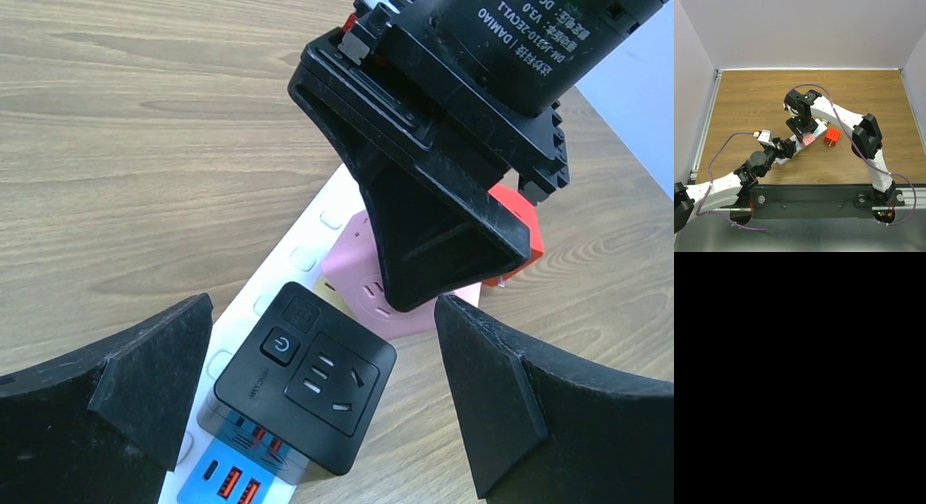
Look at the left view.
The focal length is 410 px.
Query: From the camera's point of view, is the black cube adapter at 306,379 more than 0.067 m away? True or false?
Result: true
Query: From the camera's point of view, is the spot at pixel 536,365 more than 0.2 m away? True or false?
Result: false
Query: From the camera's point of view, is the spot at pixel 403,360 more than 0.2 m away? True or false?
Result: true
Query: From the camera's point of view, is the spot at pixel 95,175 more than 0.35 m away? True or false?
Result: false
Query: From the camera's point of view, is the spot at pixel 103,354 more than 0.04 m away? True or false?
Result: true
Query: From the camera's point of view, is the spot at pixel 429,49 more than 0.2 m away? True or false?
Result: false
